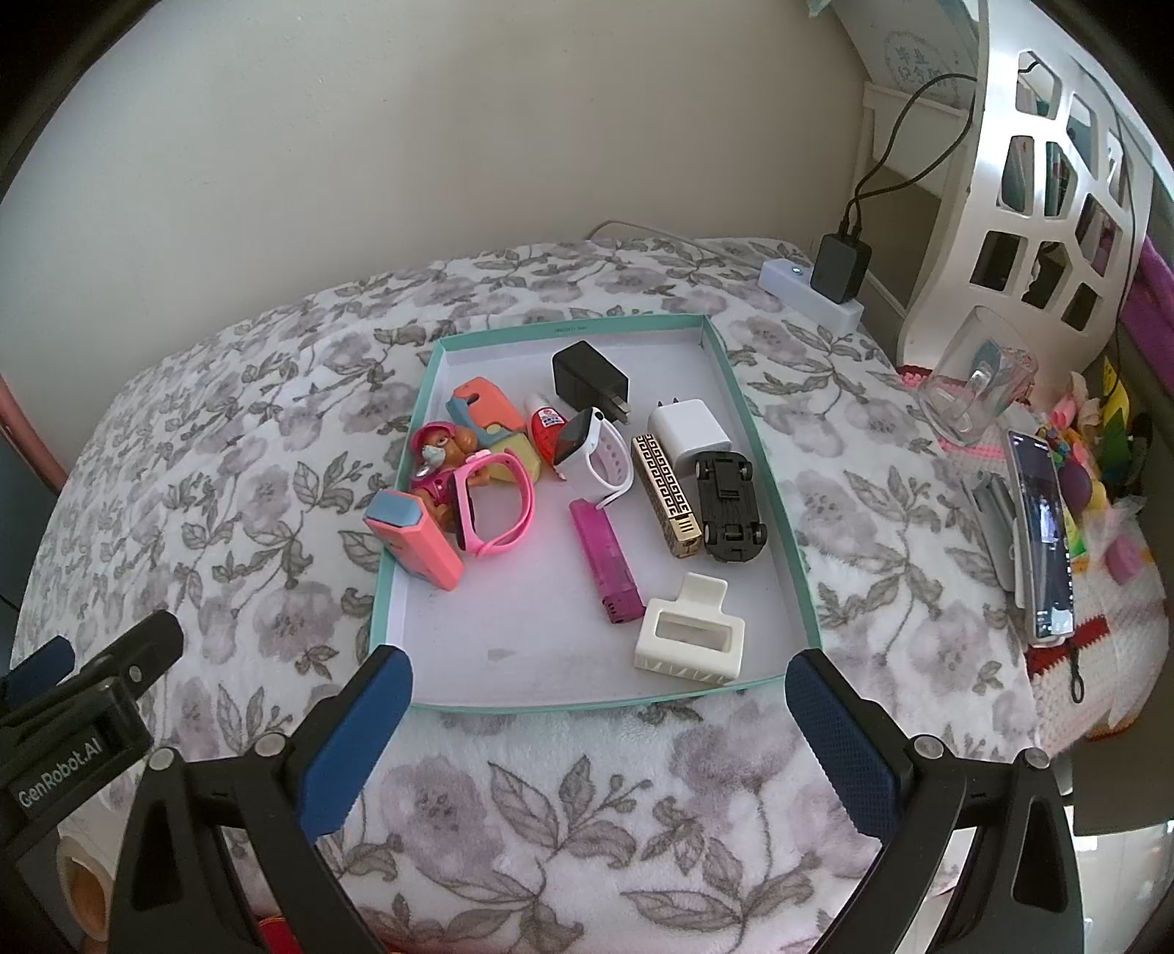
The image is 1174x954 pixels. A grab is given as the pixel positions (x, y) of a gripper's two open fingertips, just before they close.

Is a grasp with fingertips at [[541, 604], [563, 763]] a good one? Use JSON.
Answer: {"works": false, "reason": "off_balance"}

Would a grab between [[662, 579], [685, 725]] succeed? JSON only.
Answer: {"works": true}

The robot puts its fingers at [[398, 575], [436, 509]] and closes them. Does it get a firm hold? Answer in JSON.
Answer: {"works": true}

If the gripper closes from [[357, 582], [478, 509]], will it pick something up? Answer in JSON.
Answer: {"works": true}

